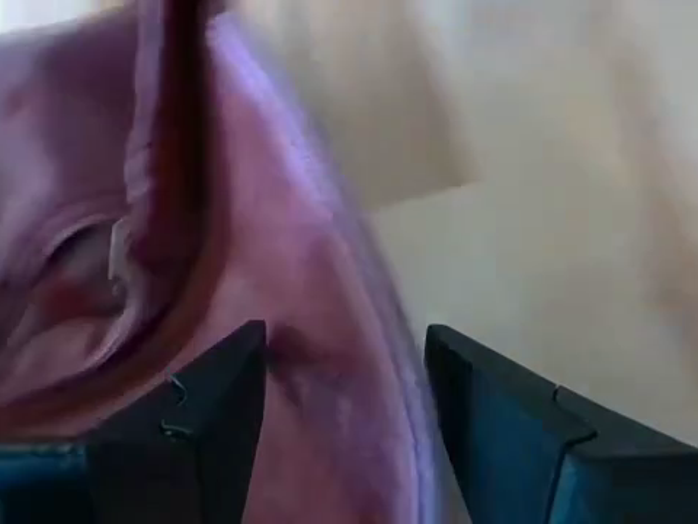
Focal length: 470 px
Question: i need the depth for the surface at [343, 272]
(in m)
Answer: The surface at [343, 272] appears at a camera distance of 0.122 m.

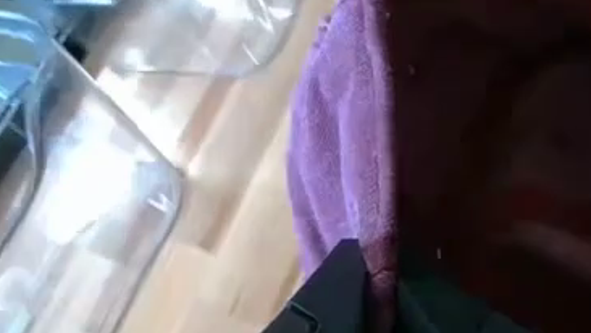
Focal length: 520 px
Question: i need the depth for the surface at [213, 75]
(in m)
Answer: The surface at [213, 75] appears at a camera distance of 0.317 m.

